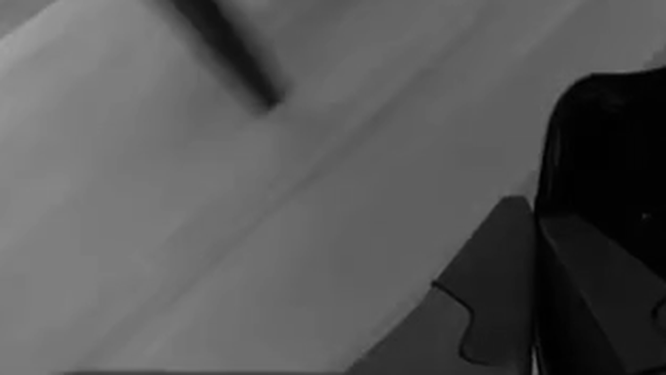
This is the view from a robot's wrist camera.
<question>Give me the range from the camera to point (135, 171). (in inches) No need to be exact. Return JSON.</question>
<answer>{"result_in": 13}</answer>
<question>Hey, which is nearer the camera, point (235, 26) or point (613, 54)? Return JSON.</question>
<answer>{"result": "point (235, 26)"}</answer>
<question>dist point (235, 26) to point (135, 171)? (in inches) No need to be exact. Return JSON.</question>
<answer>{"result_in": 4}</answer>
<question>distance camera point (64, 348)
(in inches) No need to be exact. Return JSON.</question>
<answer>{"result_in": 12}</answer>
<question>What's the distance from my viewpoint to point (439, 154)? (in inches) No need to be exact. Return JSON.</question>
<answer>{"result_in": 12}</answer>
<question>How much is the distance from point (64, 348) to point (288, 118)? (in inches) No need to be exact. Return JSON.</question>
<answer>{"result_in": 5}</answer>
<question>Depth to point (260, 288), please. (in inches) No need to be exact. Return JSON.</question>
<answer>{"result_in": 12}</answer>
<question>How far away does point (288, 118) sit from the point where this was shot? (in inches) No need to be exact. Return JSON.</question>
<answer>{"result_in": 13}</answer>
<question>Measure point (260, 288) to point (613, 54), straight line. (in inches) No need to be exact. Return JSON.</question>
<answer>{"result_in": 8}</answer>
